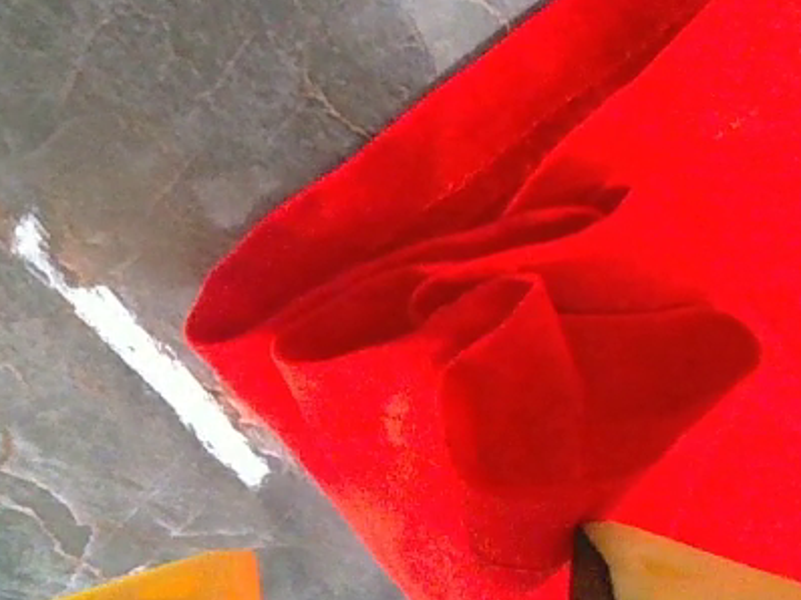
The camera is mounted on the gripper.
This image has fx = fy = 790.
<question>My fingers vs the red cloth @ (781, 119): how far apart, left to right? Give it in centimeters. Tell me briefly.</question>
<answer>5.3 centimeters right or so.</answer>
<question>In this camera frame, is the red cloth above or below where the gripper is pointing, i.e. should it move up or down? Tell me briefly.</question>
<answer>Should be up.</answer>
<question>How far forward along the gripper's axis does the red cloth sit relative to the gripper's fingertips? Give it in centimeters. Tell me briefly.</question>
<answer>4.3 centimeters ahead.</answer>
